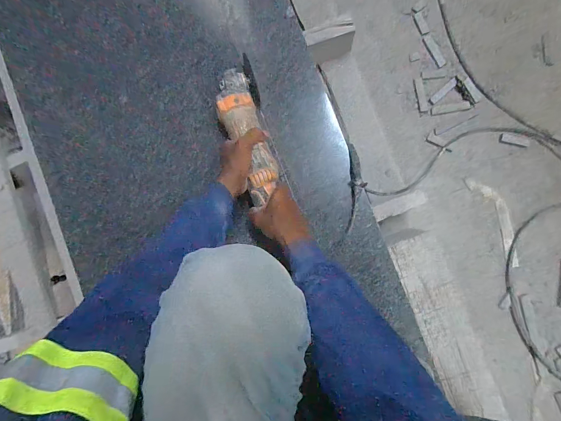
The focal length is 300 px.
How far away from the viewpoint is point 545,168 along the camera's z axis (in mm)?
706

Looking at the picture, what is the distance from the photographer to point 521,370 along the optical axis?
0.702 metres

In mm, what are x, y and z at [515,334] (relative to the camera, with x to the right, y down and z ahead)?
(549, 289, 706)

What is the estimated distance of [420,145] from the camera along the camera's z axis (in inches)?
28.87

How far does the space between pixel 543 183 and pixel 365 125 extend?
435mm

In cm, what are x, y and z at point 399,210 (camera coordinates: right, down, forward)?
(25.1, 0.0, 63.7)

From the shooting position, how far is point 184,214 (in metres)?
0.625

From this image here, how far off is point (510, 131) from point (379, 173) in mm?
321

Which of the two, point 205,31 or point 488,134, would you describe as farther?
point 488,134

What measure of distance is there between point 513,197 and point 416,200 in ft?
0.924

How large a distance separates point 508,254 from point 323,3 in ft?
2.507

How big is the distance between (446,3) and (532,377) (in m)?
0.902

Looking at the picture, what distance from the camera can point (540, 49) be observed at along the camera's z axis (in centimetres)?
71.3

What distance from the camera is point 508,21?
718 millimetres

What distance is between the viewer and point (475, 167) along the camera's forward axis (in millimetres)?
721

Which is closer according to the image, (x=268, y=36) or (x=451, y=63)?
(x=268, y=36)

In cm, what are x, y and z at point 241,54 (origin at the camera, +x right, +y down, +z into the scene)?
(-8.0, -32.2, 62.1)

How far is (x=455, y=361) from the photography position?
600mm

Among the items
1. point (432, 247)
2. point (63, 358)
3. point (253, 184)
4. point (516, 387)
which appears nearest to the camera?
point (63, 358)

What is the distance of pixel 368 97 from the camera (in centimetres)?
74.5

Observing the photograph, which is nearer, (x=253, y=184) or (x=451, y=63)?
(x=253, y=184)

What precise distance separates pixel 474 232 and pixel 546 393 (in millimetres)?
402

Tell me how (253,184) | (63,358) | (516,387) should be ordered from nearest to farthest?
(63,358), (253,184), (516,387)
